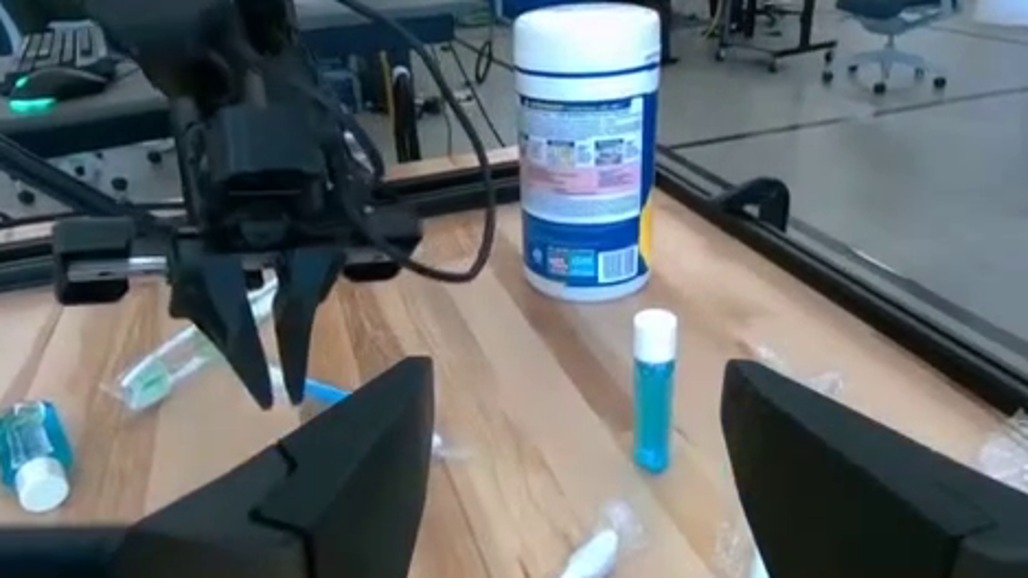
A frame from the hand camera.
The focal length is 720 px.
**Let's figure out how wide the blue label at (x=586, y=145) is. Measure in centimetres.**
The real width of the blue label at (x=586, y=145) is roughly 9.6 cm.

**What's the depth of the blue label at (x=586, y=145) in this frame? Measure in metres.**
From the viewpoint of this photo, the blue label at (x=586, y=145) is 0.507 m away.

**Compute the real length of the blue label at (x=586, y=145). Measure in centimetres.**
Measured end to end, the blue label at (x=586, y=145) is approximately 14.5 cm.

